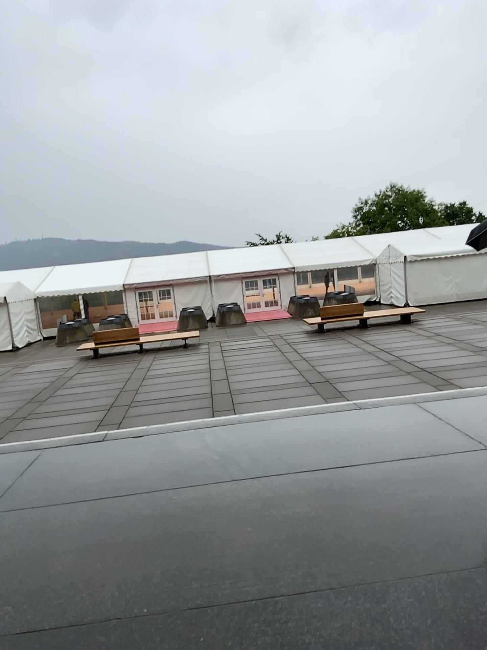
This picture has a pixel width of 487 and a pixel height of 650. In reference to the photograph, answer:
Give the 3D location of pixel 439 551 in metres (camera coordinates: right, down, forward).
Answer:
(0.93, 1.09, 2.57)

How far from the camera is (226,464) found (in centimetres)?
399

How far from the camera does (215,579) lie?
2.54 meters

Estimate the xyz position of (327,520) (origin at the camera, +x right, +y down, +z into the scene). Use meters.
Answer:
(0.46, 1.10, 3.00)

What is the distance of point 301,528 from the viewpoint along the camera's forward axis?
2.94 m

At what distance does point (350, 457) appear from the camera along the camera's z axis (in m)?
3.90

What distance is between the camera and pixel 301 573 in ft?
8.22

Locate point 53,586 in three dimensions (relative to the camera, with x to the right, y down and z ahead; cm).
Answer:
(-92, 127, 260)

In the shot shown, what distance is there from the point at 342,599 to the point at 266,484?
1.31 m

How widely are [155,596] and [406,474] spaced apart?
5.95 ft

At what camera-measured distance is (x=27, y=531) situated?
322cm

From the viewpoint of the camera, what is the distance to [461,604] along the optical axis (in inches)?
85.9

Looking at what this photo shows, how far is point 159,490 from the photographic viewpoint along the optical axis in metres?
3.65

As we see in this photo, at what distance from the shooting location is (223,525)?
121 inches
